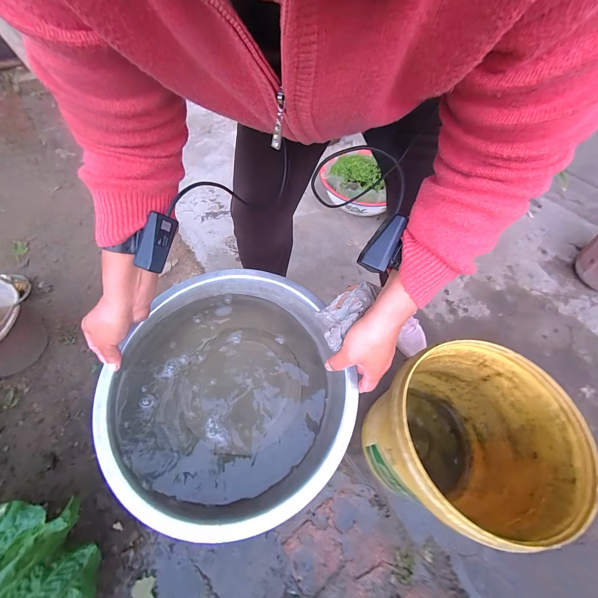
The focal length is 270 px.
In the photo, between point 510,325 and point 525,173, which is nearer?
point 525,173

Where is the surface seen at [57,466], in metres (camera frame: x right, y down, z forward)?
(-0.660, 0.456, 0.740)

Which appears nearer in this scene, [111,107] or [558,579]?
[111,107]

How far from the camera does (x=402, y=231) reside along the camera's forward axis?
31.0 centimetres

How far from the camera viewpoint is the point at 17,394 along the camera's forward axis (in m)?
0.844

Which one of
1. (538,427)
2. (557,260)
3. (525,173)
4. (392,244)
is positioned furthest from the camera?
(557,260)

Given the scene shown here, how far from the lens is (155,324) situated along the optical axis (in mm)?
458

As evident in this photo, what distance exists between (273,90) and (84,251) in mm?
1294

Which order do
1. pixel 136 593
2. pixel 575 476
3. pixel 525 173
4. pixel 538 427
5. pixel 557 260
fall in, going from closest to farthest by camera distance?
pixel 525 173
pixel 575 476
pixel 538 427
pixel 136 593
pixel 557 260

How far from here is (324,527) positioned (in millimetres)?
679

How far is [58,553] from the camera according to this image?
1.659 ft

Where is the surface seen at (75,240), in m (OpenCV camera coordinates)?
(-0.975, -0.257, 1.186)

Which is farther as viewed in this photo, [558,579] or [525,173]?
[558,579]

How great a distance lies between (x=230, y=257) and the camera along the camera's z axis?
3.585 ft

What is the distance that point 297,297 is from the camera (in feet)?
1.524

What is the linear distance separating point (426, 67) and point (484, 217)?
0.501 ft

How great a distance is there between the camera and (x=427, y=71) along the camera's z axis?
16.2 centimetres

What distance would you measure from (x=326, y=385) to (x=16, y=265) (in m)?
1.422

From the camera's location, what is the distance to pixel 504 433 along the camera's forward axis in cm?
61.7

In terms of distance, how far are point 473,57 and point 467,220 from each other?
14.9 centimetres

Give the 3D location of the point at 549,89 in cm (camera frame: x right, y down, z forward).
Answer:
(16.7, -13.9, 18.0)

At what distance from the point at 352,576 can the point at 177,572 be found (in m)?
0.413

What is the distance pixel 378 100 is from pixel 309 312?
1.048 feet
